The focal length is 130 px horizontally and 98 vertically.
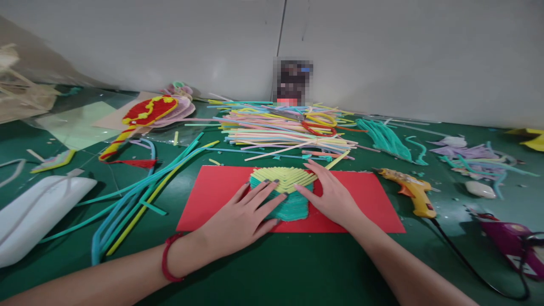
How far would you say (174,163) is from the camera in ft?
0.903

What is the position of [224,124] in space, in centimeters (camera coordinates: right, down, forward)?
(-11.3, -9.6, 33.4)

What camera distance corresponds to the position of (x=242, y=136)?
0.314 meters

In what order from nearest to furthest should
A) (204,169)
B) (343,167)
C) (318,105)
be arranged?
(204,169), (343,167), (318,105)

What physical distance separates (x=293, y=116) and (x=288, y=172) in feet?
0.674

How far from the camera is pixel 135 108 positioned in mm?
350

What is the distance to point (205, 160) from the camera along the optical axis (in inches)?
11.69

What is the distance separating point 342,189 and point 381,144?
26.6 centimetres

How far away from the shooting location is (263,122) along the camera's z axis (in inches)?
13.34

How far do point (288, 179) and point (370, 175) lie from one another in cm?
20.3

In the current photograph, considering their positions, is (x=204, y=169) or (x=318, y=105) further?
(x=318, y=105)

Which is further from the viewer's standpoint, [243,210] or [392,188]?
[392,188]

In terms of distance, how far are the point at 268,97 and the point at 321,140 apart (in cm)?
25.7

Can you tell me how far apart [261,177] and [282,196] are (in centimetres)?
6.2

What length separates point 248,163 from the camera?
0.303m

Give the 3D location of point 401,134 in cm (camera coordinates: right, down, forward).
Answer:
(43.3, -8.1, 43.0)

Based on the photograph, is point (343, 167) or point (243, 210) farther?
point (343, 167)

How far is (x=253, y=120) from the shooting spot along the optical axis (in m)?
0.338

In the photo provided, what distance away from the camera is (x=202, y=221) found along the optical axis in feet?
0.700

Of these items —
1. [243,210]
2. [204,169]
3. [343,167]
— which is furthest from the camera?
[343,167]

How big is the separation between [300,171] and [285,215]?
0.372 ft

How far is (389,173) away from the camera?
30.1cm

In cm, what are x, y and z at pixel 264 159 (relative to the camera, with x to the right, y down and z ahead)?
(-1.1, 2.0, 31.1)
